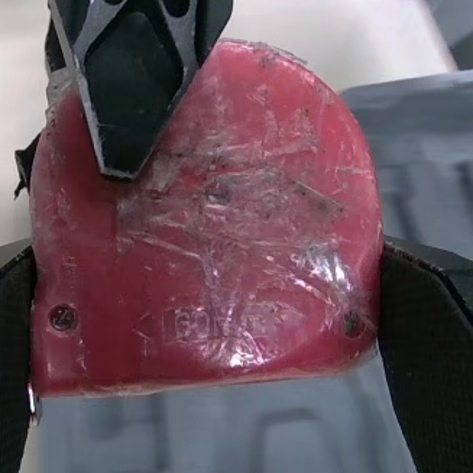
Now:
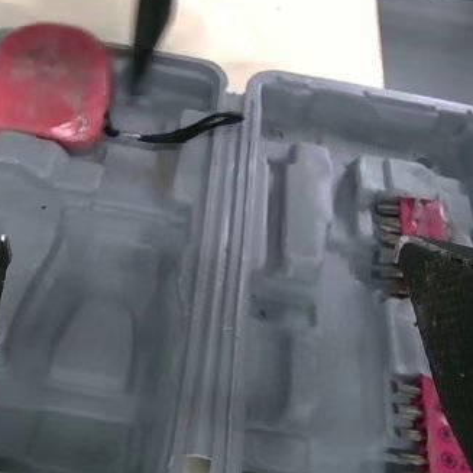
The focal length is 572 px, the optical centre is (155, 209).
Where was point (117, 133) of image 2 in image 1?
hidden
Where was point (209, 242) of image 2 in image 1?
hidden
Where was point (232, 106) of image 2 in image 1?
hidden
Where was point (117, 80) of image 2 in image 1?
hidden
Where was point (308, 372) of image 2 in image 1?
out of view
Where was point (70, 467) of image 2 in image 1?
out of view
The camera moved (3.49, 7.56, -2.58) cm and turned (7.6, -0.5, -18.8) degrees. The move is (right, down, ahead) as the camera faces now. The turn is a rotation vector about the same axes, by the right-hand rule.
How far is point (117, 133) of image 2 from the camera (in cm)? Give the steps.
Match in image 1: hidden, so can't triangulate
Estimated depth ~ 25.7 cm
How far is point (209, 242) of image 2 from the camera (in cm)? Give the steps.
Match in image 1: hidden, so can't triangulate
Estimated depth ~ 21.9 cm
